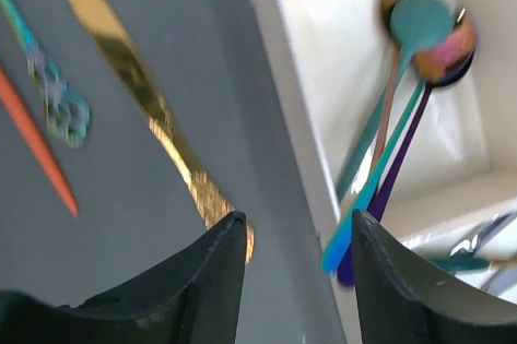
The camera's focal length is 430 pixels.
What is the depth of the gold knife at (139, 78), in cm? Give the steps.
True span ≈ 1.7 cm
Endpoints: (126, 86), (149, 72)
Span in pixels = √((149 - 126)² + (86 - 72)²) = 27 px
Distance from the camera = focal length × true span / span in pixels = 430 × 1.7 / 27 = 27.1 cm
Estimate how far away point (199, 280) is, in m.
0.086
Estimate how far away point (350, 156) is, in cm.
29.8
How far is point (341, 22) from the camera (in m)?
0.291
